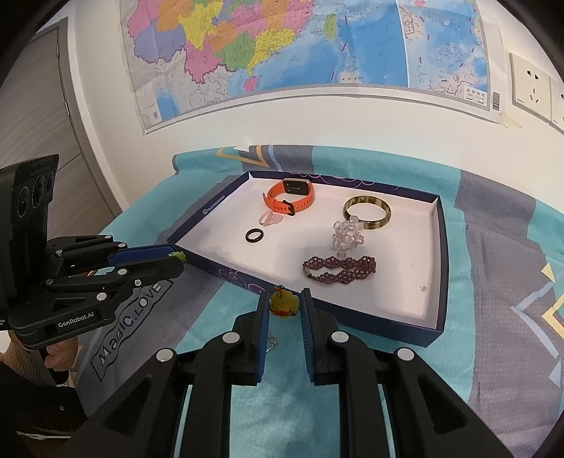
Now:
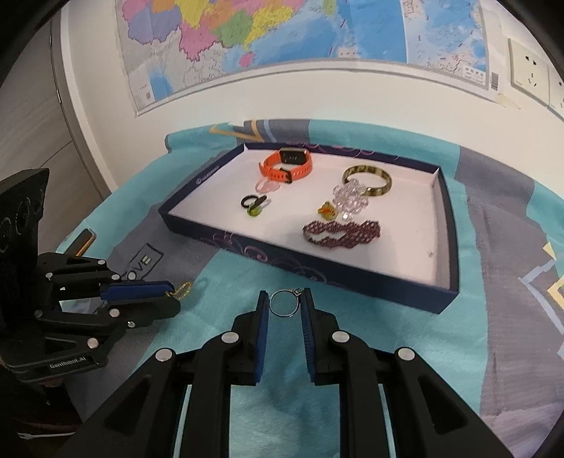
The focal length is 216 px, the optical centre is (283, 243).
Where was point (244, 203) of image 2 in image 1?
[248, 237]
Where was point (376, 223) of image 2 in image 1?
[372, 258]
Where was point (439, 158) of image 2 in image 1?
[440, 183]
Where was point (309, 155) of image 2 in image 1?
[311, 186]
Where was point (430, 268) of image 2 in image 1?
[422, 303]
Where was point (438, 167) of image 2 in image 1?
[437, 196]
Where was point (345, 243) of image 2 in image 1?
[342, 279]
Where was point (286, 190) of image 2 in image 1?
[288, 223]
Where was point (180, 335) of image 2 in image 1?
hidden
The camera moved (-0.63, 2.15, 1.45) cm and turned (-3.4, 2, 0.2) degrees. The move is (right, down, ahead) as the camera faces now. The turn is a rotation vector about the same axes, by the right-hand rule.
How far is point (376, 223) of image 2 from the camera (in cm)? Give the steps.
In image 1: (372, 258)
Lens distortion: too large to triangulate
Estimated depth ≈ 18.4 cm
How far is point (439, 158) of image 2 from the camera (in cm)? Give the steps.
In image 1: (440, 183)
Lens distortion: too large to triangulate
Estimated depth ≈ 24.6 cm
